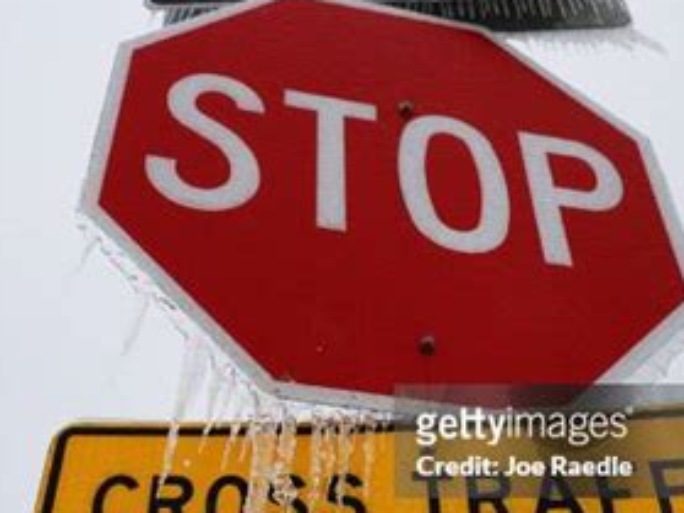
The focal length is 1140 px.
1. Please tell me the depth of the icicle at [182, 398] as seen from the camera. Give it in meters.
Approx. 1.36 metres
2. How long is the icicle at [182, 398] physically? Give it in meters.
Approx. 0.17 metres
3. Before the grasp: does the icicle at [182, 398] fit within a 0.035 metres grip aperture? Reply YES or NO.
YES
